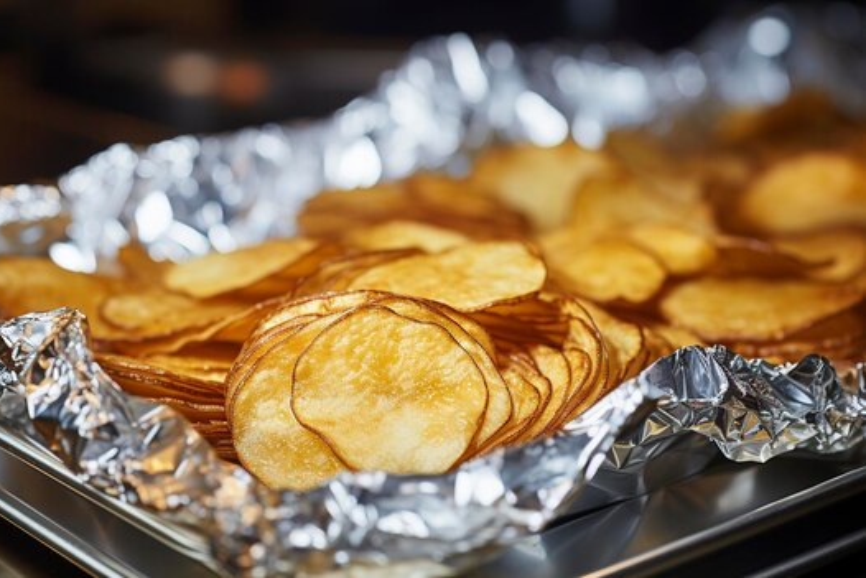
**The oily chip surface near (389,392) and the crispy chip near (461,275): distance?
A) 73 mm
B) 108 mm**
A) 73 mm

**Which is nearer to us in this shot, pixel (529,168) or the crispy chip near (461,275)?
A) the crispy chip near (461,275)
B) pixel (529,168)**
A) the crispy chip near (461,275)

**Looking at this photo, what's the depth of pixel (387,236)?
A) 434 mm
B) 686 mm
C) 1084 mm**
B) 686 mm

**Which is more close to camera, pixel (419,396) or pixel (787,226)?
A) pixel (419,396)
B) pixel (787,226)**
A) pixel (419,396)

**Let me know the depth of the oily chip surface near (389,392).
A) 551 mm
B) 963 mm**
A) 551 mm

